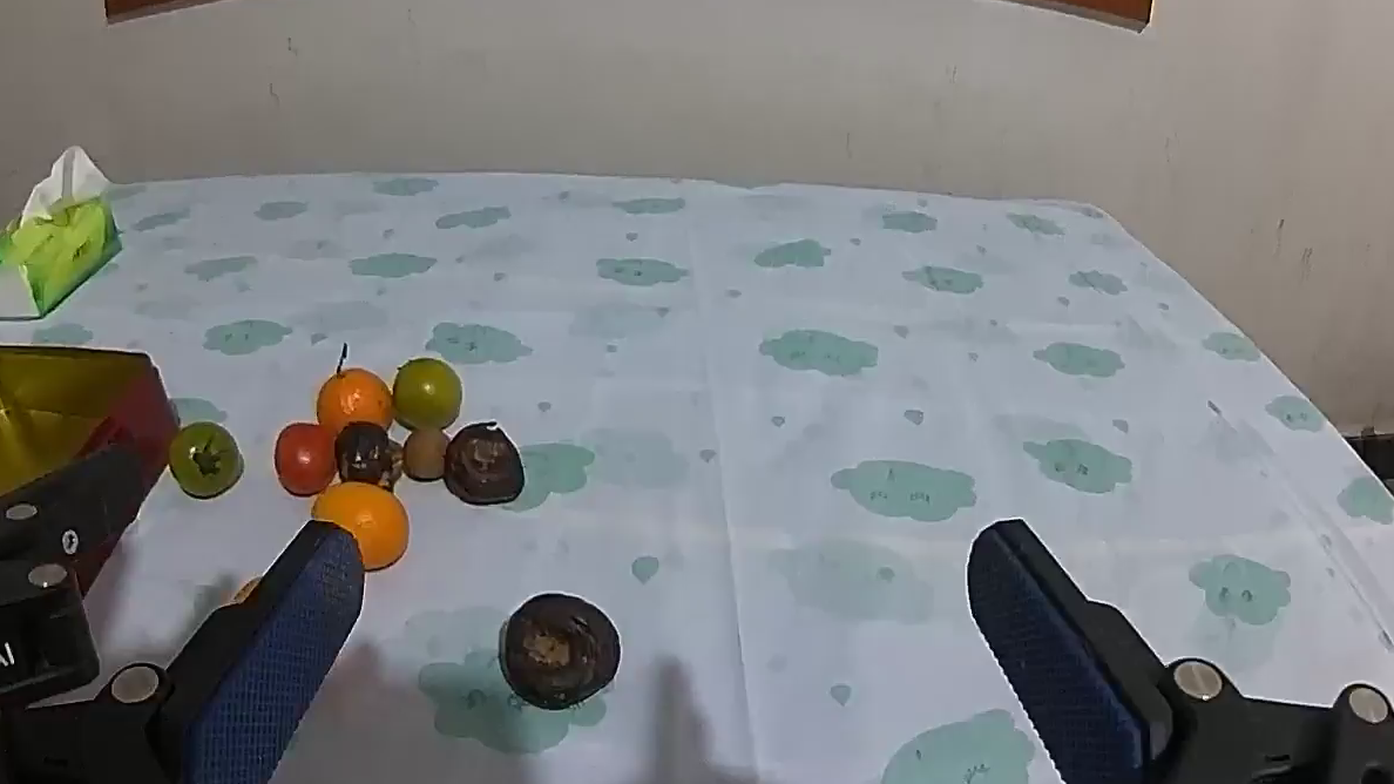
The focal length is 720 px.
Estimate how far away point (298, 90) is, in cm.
87.6
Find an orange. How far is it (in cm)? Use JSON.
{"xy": [367, 513], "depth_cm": 26.2}
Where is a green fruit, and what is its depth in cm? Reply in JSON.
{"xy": [204, 460], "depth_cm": 28.2}
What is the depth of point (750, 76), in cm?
84.6
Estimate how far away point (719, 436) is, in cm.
35.7
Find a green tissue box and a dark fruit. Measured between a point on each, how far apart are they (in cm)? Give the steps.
Green tissue box: pixel (81, 227), depth ~ 47.8 cm
Dark fruit: pixel (479, 465), depth ~ 30.3 cm
Gap in the image plane ~ 45.6 cm
Depth gap = 47.8 - 30.3 = 17.5 cm
Total distance = sqrt(gap in the image plane**2 + depth gap**2) = sqrt(45.6**2 + 17.5**2) = 48.8 cm
